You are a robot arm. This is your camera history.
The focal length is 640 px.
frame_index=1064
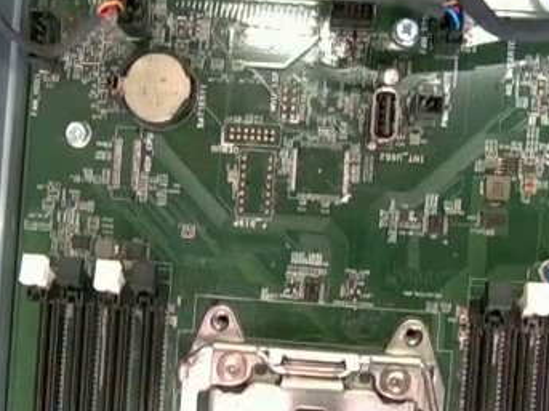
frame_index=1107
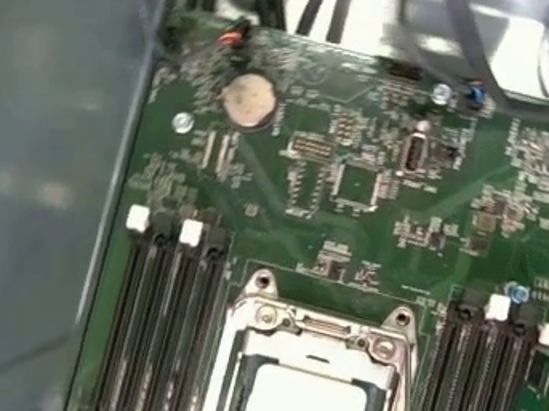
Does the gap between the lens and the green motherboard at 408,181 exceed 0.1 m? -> Yes
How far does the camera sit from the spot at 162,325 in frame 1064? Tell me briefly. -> About 0.185 m.
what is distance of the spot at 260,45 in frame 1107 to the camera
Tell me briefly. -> Estimated at 0.252 m.
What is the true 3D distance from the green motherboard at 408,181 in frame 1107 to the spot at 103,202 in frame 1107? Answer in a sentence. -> I get 0.117 m.
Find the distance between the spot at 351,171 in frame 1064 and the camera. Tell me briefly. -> 0.186 m.
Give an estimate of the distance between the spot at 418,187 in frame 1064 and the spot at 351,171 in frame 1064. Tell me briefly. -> About 0.020 m apart.
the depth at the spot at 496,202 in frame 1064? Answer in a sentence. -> That's 0.183 m.
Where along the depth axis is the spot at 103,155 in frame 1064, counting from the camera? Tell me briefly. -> Around 0.190 m.
